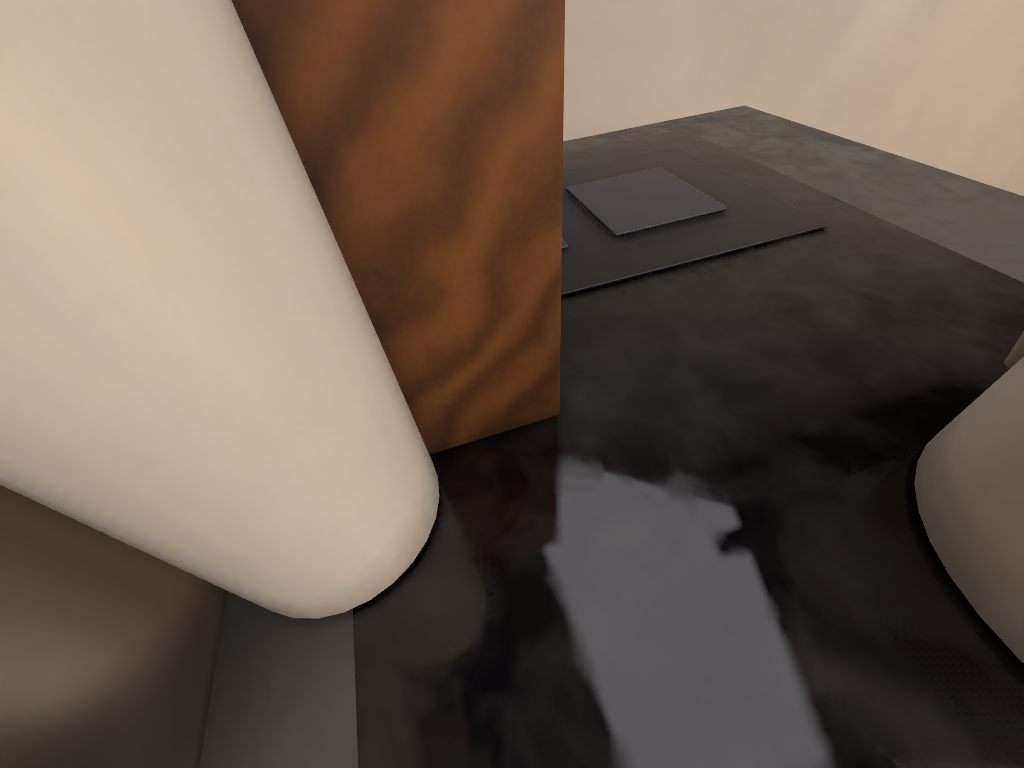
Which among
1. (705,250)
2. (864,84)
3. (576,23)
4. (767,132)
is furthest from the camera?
(864,84)

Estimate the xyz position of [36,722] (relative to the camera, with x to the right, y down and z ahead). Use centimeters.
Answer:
(-13.4, 9.5, 11.1)

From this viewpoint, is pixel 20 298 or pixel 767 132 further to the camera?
pixel 767 132

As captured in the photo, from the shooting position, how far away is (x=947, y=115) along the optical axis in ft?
3.83

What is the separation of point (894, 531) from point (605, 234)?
32.3cm

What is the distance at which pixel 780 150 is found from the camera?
1.727 feet

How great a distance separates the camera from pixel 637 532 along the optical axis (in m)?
0.20

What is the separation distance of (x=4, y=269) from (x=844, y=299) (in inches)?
16.92

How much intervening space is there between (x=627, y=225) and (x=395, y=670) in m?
0.41

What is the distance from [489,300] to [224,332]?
0.361 feet

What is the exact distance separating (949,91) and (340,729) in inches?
73.86

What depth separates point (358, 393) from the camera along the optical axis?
131 mm

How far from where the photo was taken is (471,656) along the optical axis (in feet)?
0.57

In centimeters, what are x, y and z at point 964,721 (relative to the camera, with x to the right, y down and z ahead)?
(17.0, 12.7, 14.9)

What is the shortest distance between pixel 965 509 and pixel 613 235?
324 millimetres

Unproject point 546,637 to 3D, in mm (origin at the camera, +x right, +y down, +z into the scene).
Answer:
(15, 114, 177)

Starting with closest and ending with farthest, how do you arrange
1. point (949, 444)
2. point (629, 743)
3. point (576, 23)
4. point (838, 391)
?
point (629, 743), point (949, 444), point (838, 391), point (576, 23)

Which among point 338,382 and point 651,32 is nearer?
point 338,382

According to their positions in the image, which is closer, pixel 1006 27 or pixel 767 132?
pixel 767 132

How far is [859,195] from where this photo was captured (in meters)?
0.43

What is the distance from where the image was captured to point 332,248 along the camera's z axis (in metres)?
0.12

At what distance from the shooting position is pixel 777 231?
0.38 meters

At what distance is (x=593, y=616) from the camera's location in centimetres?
18.1
